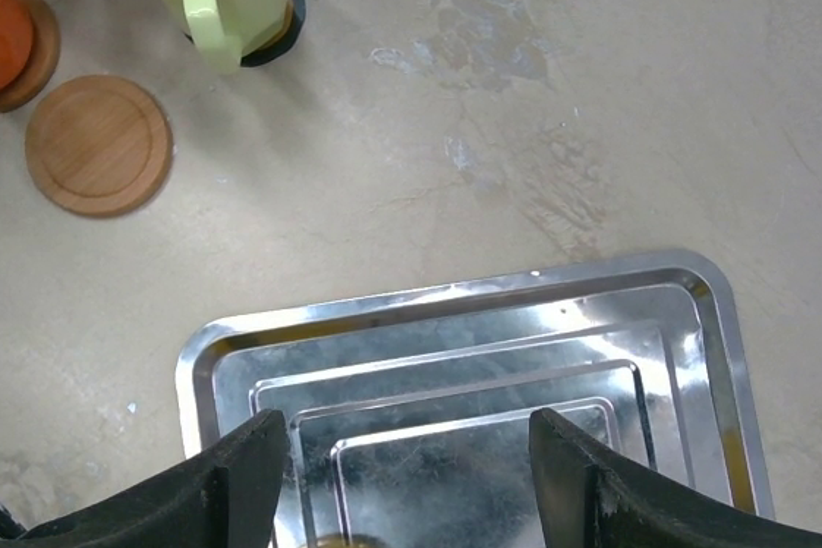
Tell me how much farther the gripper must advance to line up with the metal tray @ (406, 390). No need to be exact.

Roughly 0.13 meters

